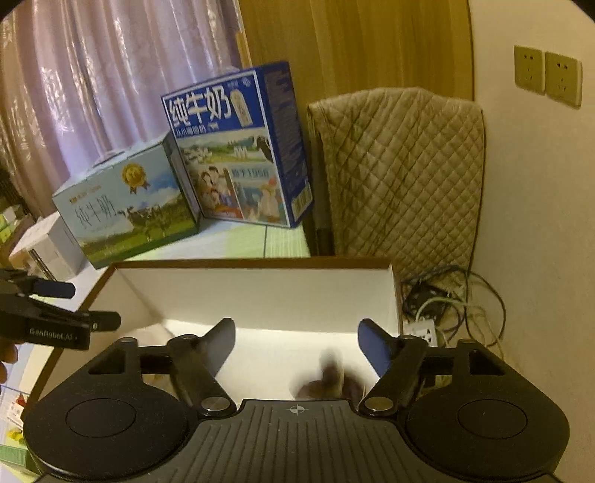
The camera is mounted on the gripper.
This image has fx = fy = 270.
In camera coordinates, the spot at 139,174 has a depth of 42.5 cm.
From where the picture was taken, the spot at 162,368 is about 8.0 cm away.
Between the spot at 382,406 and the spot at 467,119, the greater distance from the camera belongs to the spot at 467,119.
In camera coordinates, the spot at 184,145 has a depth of 46.0 cm.
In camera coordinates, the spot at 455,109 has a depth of 46.7 cm.
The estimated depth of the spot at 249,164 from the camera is 43.2 cm.
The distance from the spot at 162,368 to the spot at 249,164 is 40.1 cm.
